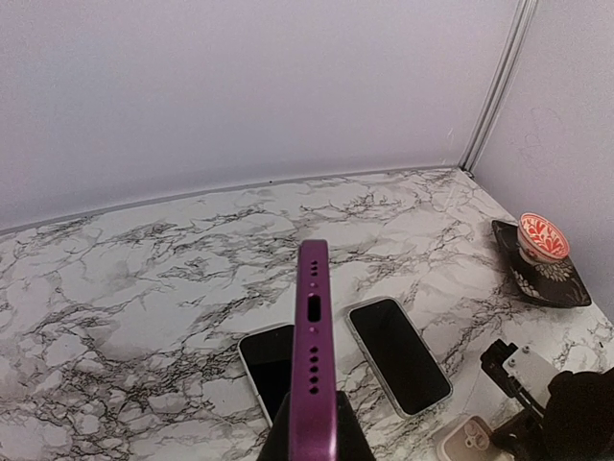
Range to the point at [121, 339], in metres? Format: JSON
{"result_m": 0.31}
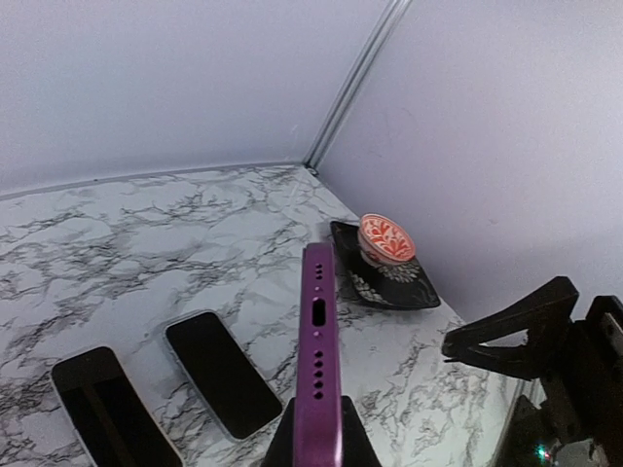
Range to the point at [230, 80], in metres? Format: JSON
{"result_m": 0.53}
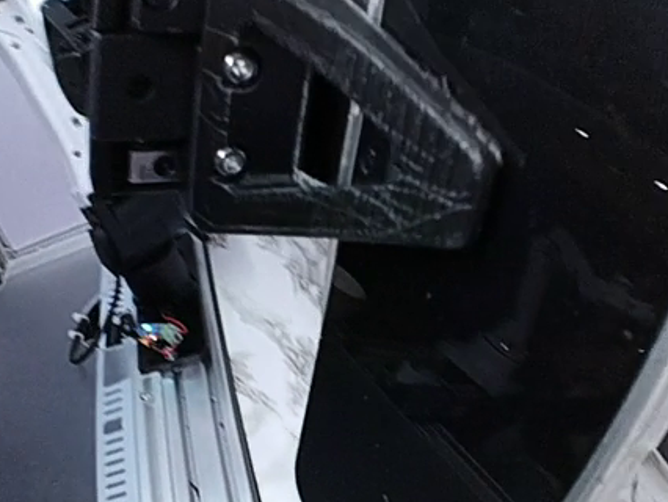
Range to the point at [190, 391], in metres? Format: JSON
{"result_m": 0.45}
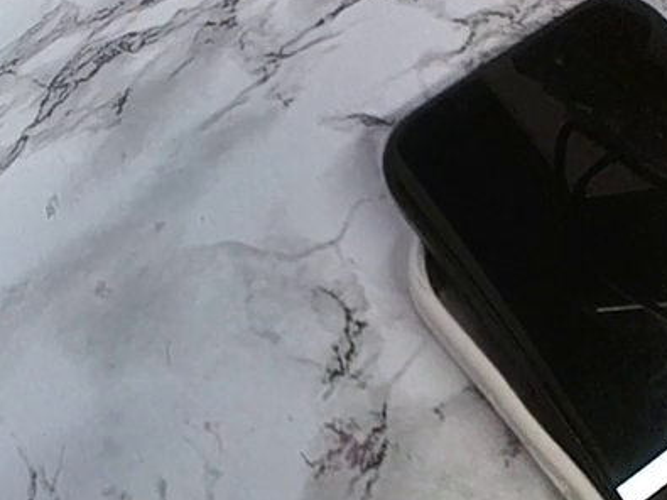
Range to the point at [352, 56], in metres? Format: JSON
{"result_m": 0.13}
